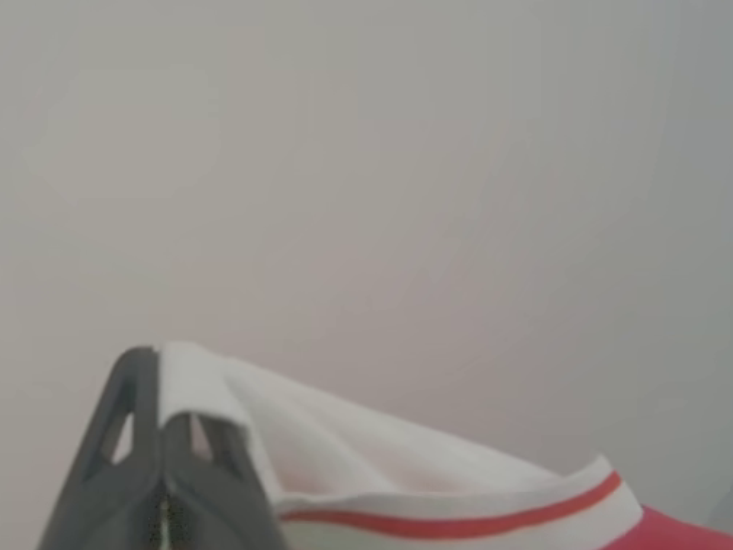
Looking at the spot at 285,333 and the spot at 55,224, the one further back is the spot at 285,333.
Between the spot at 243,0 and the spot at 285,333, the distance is 15.6 centimetres.
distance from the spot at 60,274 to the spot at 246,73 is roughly 12.0 centimetres
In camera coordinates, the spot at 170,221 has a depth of 30.9 centimetres.
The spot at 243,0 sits 28.8 centimetres from the camera.
